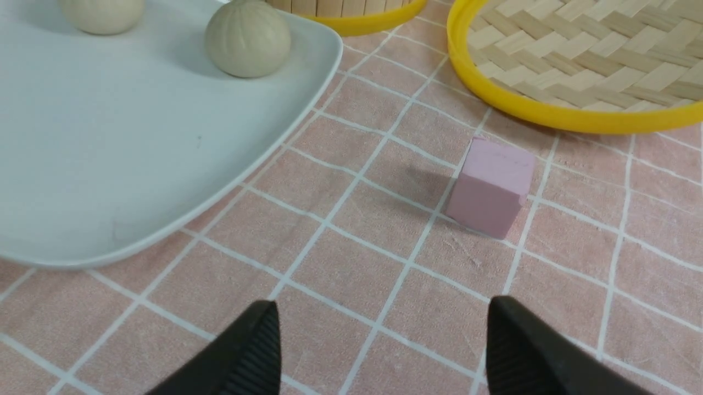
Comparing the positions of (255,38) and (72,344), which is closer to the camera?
(72,344)

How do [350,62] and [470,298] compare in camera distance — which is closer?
[470,298]

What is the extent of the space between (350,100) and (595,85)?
17.6 cm

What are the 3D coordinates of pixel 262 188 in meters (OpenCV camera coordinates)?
(-0.054, -0.010, 0.268)

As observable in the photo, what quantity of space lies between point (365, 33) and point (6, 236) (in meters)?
0.28

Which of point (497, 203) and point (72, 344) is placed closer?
point (72, 344)

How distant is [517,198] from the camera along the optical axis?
246 millimetres

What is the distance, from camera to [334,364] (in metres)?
0.21

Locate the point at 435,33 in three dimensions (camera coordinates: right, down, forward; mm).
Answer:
(60, -142, 409)

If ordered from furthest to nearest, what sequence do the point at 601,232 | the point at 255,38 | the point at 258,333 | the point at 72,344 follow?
the point at 255,38 → the point at 601,232 → the point at 72,344 → the point at 258,333

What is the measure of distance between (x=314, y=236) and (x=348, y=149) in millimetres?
70

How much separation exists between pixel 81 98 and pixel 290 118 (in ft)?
0.40

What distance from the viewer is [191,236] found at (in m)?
0.24

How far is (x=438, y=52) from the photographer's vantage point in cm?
38.9

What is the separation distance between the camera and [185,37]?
0.34m

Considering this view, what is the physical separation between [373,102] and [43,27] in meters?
0.22

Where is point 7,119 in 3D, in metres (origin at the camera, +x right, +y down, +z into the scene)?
(-0.193, -0.048, 0.272)

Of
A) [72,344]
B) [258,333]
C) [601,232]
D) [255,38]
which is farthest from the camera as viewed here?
[255,38]

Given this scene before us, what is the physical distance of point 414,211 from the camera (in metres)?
0.27

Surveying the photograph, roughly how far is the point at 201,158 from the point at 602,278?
0.22 metres

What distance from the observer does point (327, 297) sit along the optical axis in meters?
0.23

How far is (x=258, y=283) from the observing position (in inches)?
9.05

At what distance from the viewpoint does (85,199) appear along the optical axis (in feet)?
0.80
